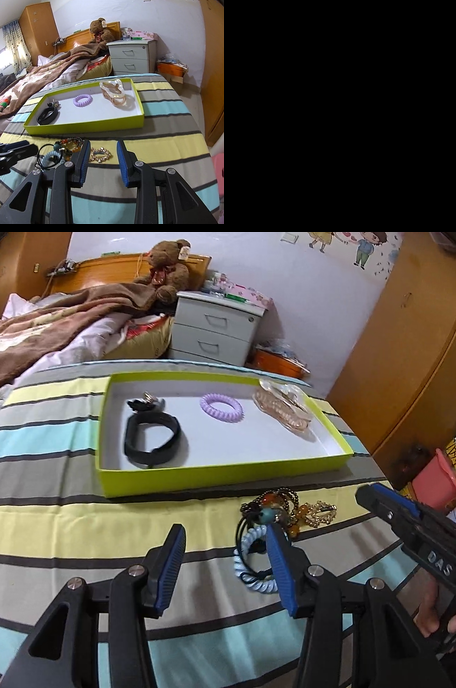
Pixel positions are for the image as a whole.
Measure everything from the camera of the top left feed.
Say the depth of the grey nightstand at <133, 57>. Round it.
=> About 88 cm
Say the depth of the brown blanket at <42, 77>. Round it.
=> About 87 cm
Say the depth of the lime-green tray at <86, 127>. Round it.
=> About 19 cm
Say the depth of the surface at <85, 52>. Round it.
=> About 97 cm
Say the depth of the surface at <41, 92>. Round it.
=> About 42 cm
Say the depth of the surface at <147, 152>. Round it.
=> About 16 cm
